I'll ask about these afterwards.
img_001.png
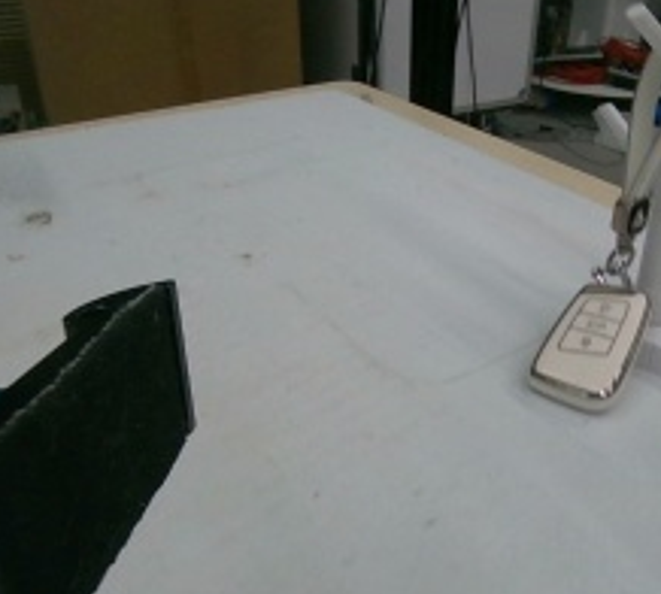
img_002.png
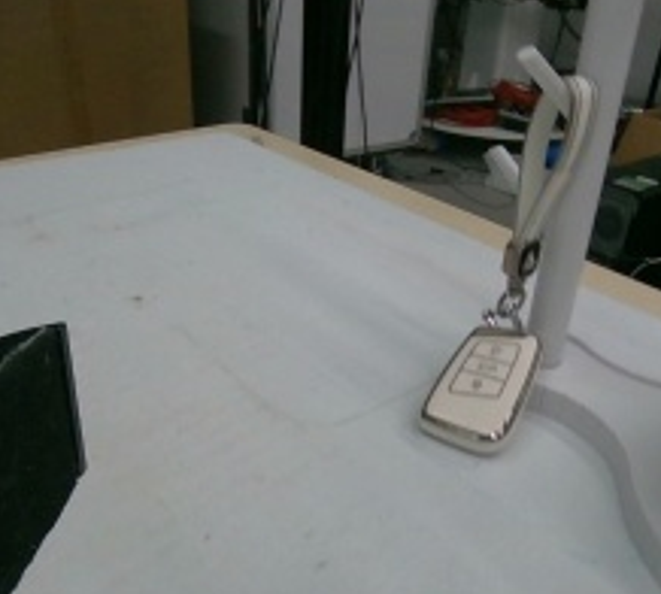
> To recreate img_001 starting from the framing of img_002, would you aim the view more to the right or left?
Left
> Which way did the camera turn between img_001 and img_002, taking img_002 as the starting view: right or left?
Left
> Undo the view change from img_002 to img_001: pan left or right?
Right
